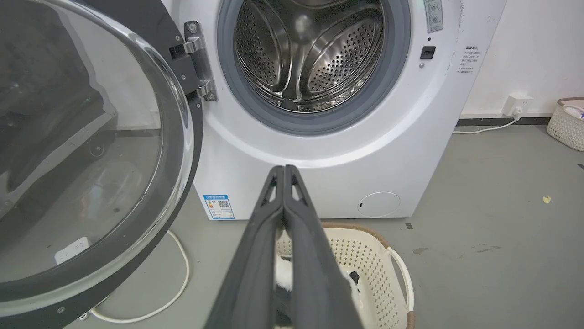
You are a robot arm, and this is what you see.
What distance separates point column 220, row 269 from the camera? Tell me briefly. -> Point column 220, row 269 appears at a camera distance of 23.0 inches.
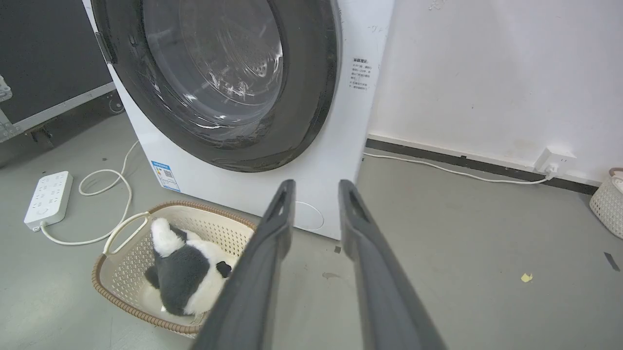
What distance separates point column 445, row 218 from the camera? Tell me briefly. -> Point column 445, row 218 appears at a camera distance of 30.7 inches.
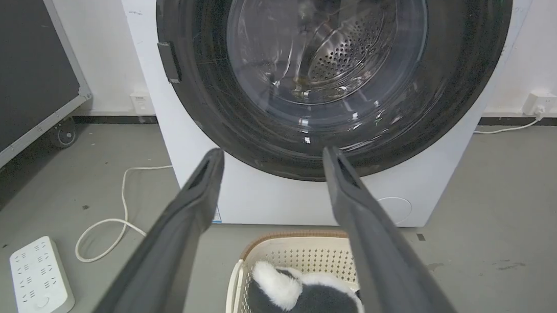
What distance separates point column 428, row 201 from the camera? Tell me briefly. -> Point column 428, row 201 appears at a camera distance of 23.0 inches.
